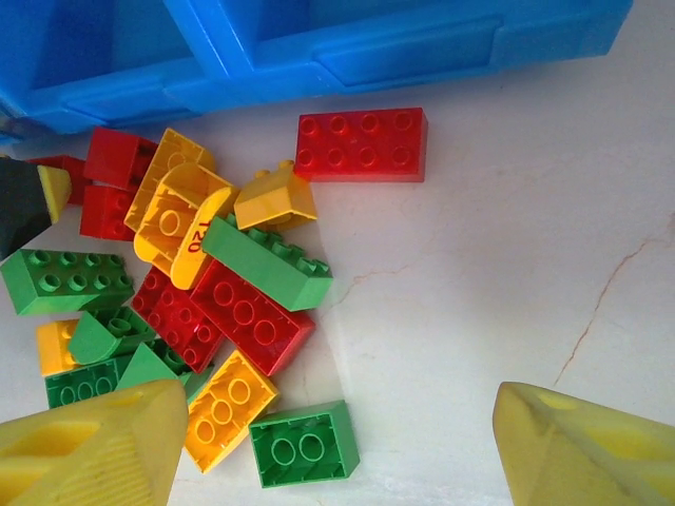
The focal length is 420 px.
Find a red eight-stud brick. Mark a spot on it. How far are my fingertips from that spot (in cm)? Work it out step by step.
Where the fingertips would meet: pixel (341, 401), depth: about 9.4 cm
Red eight-stud brick: pixel (362, 144), depth: about 19.8 cm
Ahead = object depth - fingertip depth = 19.8 - 9.4 = 10.4 cm
Right of the fingertips: about 1.1 cm
Down from the fingertips: about -8.5 cm
Distance = sqrt(ahead^2 + right^2 + down^2) = sqrt(10.4^2 + 1.1^2 + (-8.5)^2) = 13.5 cm
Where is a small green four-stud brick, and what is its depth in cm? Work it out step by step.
Pixel: (304, 445)
Edges: (255, 455), (355, 436)
Size in the image = sqrt((355 - 255)^2 + (455 - 436)^2) = 102 px
True size: about 5.1 cm
Distance = focal length * true size / size in the image = 420 * 5.1 / 102 = 21.0 cm
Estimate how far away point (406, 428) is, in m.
0.20
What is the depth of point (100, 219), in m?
0.24
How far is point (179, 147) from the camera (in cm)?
23.8
